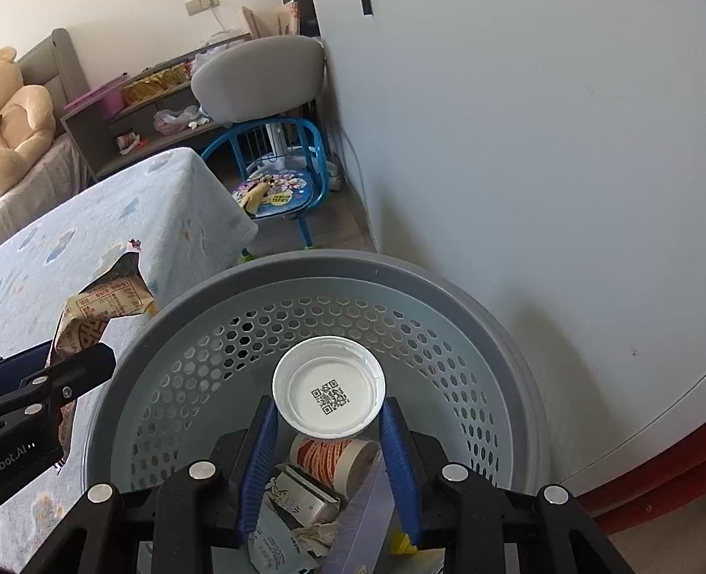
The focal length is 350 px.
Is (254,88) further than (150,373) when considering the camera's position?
Yes

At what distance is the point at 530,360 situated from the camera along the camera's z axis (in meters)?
0.265

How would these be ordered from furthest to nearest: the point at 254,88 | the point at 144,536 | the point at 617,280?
1. the point at 254,88
2. the point at 617,280
3. the point at 144,536

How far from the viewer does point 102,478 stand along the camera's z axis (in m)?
0.140

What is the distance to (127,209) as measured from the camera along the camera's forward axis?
422 mm

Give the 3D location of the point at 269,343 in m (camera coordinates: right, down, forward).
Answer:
(-0.070, 0.047, 0.282)

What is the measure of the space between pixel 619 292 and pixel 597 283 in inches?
0.77

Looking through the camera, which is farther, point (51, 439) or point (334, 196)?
point (334, 196)

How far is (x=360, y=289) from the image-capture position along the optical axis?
0.249m

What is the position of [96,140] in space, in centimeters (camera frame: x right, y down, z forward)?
(-108.9, -67.3, 110.6)

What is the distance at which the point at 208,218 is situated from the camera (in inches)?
20.66

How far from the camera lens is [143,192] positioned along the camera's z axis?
45.0 cm

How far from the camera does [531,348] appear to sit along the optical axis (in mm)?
262

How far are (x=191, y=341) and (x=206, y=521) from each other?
20.0 centimetres

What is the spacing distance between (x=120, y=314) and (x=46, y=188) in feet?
4.684

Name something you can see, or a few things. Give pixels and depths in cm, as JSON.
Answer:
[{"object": "wrapper", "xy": [103, 308], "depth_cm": 12.8}, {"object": "white wall", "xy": [554, 167], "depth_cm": 18.2}, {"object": "lavender box", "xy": [357, 540], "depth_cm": 25.6}, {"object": "white round lid", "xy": [328, 396], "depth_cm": 12.6}, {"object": "paper cup", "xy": [334, 458], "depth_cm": 32.0}]

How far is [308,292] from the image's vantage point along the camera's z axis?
25.8cm

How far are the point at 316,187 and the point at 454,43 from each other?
76.9cm
